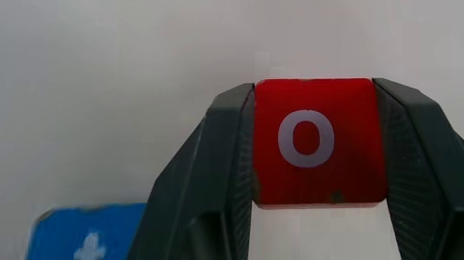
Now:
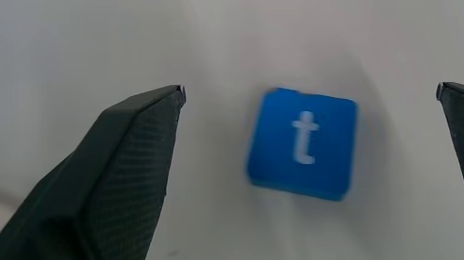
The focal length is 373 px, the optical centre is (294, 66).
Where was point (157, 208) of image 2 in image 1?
on the gripper
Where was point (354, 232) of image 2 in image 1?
out of view
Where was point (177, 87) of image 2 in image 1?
on the gripper
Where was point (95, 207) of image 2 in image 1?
on the gripper
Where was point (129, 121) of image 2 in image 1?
on the gripper
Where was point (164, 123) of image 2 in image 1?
on the gripper
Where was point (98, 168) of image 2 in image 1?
on the gripper
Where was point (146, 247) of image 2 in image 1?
on the gripper
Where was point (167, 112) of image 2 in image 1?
on the gripper
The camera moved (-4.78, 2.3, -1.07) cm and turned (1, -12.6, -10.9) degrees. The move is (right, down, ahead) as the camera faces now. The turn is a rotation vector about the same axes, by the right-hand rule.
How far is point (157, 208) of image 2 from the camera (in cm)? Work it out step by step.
Same point in image 1: it moves with the camera, so can't triangulate
Depth ≈ 8.3 cm
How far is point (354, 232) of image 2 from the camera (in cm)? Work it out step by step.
Same point in image 1: out of view, so can't triangulate
Depth ≈ 11.8 cm
